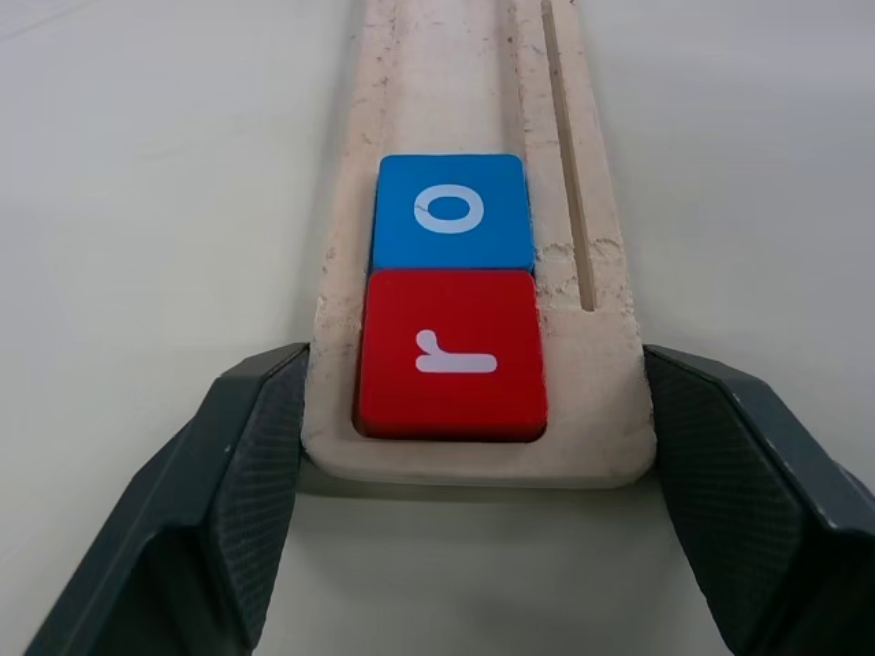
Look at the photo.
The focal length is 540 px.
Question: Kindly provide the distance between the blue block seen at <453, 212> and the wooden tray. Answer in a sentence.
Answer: The distance from the blue block seen at <453, 212> to the wooden tray is 1.7 inches.

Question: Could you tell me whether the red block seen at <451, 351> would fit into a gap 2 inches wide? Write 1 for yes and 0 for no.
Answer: 1

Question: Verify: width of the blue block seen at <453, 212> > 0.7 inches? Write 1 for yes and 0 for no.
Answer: 1

